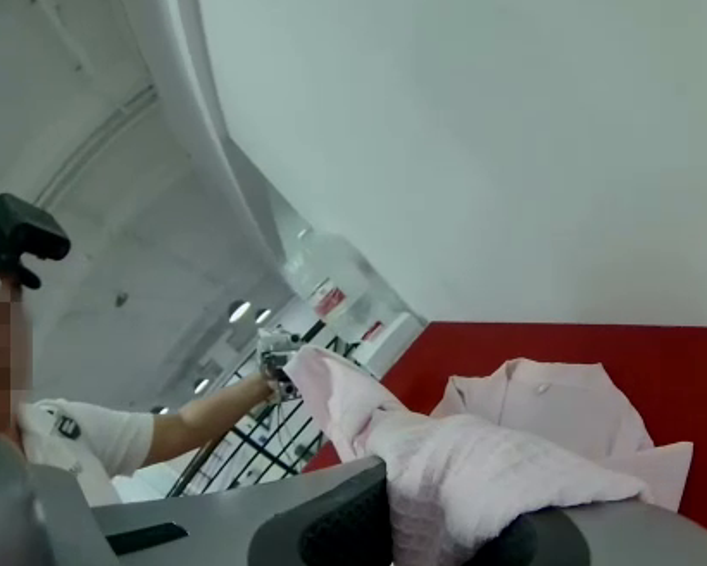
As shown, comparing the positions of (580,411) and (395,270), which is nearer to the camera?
(580,411)

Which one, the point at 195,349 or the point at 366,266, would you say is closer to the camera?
the point at 366,266

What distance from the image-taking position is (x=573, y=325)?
1.260 ft

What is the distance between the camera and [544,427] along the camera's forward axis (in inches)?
10.88

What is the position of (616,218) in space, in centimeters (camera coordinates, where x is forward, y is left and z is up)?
(22.8, -32.2, 10.0)

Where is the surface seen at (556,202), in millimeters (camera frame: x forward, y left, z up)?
(297, -275, 127)

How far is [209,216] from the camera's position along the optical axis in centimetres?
420.0

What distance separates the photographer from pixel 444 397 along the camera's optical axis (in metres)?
0.513

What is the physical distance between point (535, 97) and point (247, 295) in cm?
586.6

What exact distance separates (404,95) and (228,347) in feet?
20.319

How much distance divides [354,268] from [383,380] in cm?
45.1

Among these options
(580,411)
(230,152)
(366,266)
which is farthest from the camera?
(230,152)

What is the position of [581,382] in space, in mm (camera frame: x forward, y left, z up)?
(274, -335, -141)

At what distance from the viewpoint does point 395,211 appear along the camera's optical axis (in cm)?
66.9

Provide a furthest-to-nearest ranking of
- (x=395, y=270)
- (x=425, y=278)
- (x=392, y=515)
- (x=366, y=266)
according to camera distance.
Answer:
(x=366, y=266) > (x=395, y=270) > (x=425, y=278) > (x=392, y=515)

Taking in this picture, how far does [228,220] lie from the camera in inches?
175.64

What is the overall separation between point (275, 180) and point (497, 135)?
1193mm

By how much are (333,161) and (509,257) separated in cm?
54.8

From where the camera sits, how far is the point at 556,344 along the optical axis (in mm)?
387

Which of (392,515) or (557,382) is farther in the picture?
(557,382)

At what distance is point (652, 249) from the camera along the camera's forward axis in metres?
0.198

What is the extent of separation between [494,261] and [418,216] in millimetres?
209

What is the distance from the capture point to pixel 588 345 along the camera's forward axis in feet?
1.046
